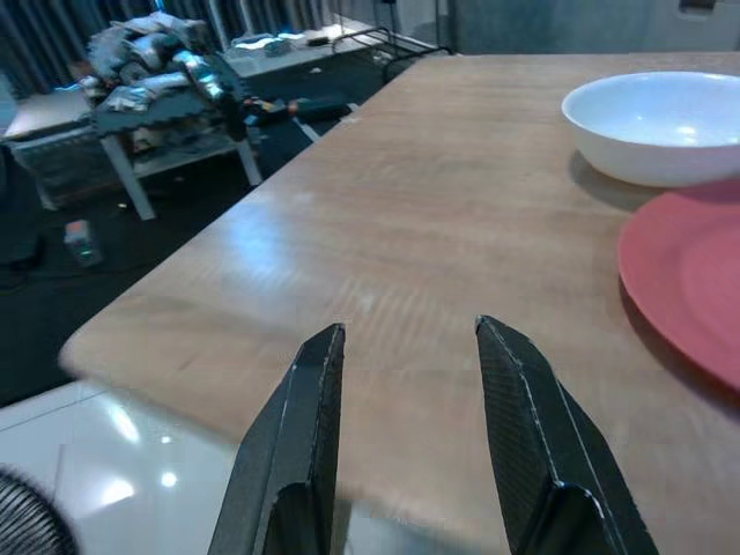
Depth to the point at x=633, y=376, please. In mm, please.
218 millimetres
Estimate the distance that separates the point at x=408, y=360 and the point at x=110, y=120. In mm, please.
1531 millimetres
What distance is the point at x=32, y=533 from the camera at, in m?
0.457 metres
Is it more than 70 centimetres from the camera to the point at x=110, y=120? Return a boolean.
true
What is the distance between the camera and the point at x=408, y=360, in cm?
24.6 centimetres
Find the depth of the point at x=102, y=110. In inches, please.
57.4 inches
